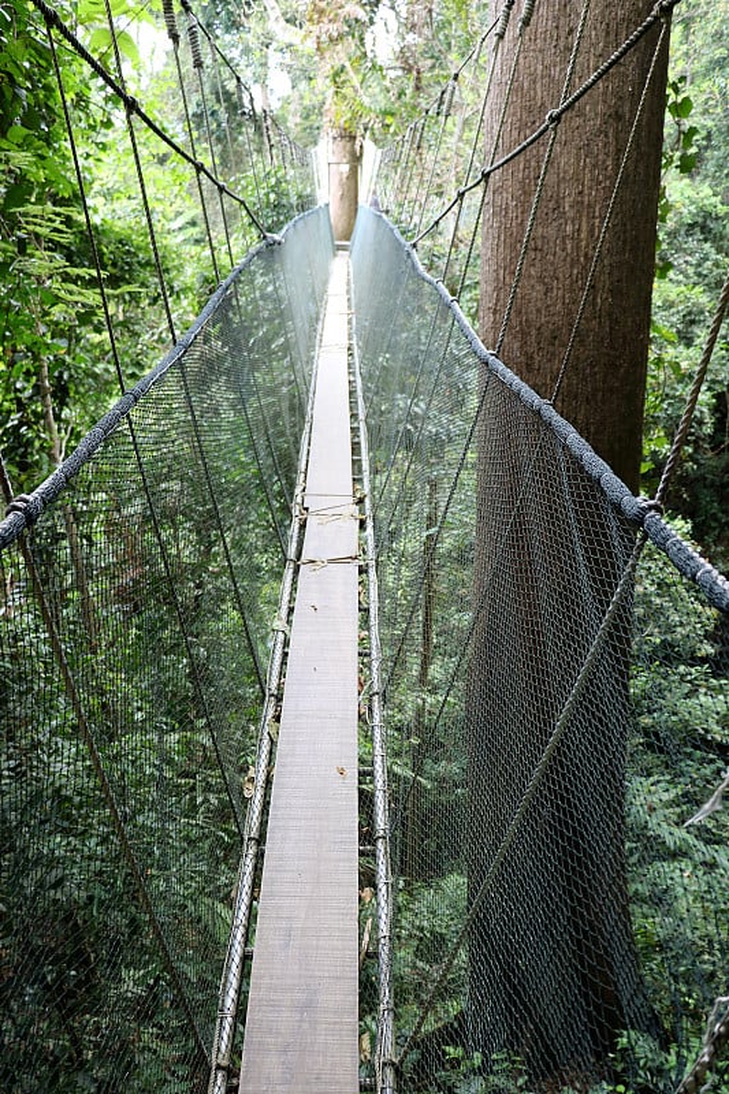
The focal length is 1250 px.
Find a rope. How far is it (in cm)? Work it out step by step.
Pixel: (142, 472)
Endpoints: (47, 21), (238, 828)
Span in the image = sqrt((238 - 47)^2 + (828 - 21)^2) = 829 px
Actual span: about 215.0 cm
Depth = focal length * actual span / span in the image = 1250 * 215.0 / 829 = 324.2 cm
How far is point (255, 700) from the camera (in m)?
3.662
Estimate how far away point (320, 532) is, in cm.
415.4
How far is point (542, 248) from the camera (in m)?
3.353
